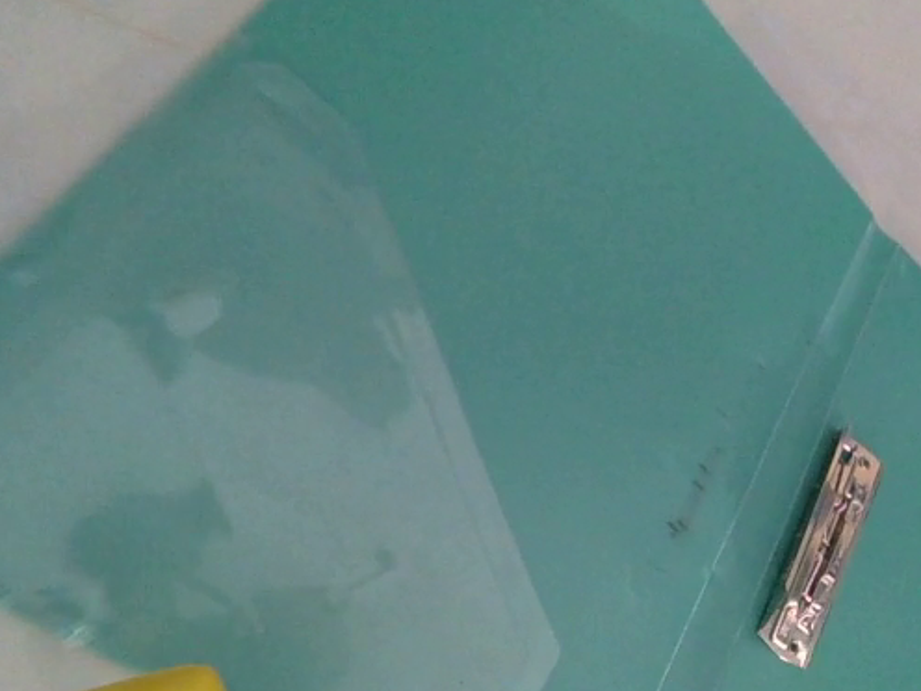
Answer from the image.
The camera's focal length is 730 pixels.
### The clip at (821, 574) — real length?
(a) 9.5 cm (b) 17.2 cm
(a) 9.5 cm

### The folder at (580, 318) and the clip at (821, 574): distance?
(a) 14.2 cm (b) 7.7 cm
(a) 14.2 cm

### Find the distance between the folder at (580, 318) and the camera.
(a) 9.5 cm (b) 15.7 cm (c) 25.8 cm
(c) 25.8 cm

